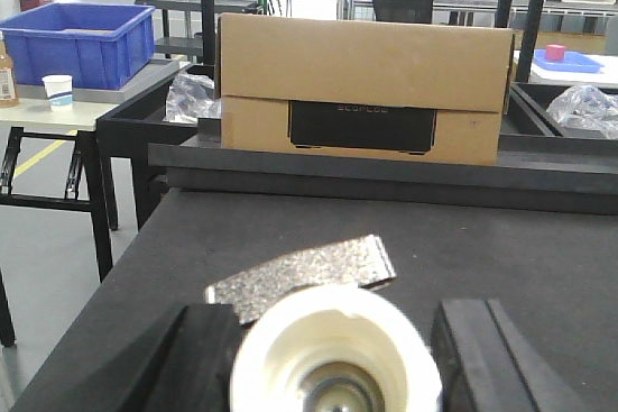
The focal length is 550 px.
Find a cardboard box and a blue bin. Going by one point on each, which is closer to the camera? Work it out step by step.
Cardboard box: at (362, 80), depth ≈ 87.6 cm
Blue bin: at (76, 39), depth ≈ 139.9 cm
Comparison: 87.6 < 139.9
Closer: cardboard box
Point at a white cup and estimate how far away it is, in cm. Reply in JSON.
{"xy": [334, 376], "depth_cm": 10.4}
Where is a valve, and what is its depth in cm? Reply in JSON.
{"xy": [267, 371], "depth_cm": 9.5}
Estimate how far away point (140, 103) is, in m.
1.42
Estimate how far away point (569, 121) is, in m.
1.55
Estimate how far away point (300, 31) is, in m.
0.86
